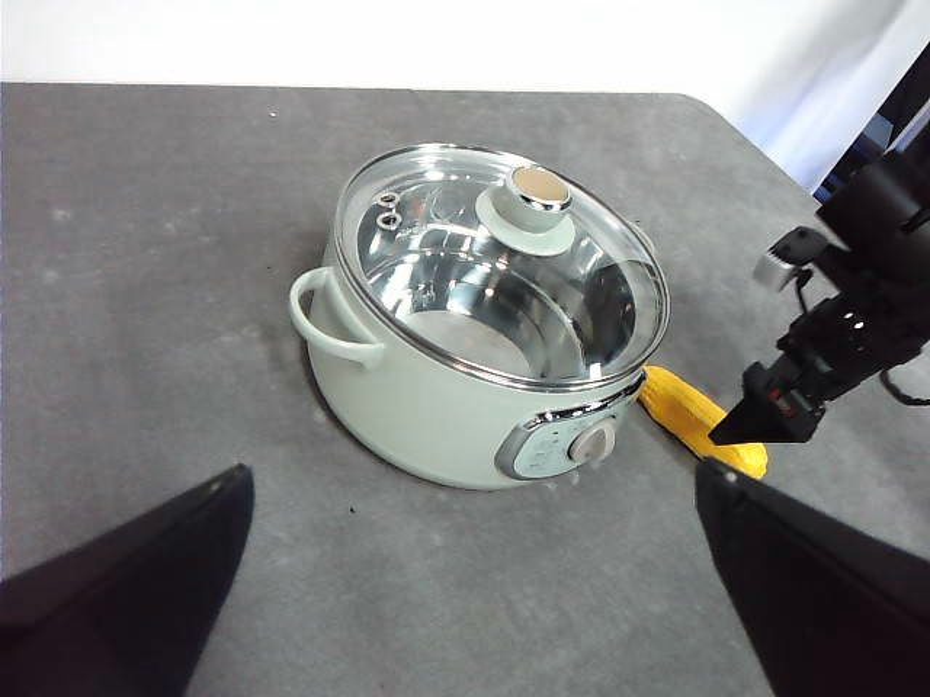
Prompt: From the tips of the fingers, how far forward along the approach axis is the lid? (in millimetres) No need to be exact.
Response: 431 mm

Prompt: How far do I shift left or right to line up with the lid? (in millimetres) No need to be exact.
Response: right: 48 mm

